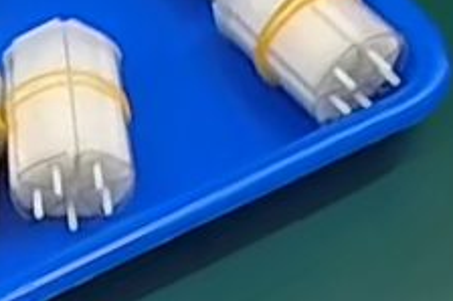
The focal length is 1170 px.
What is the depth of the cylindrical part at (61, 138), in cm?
38.5
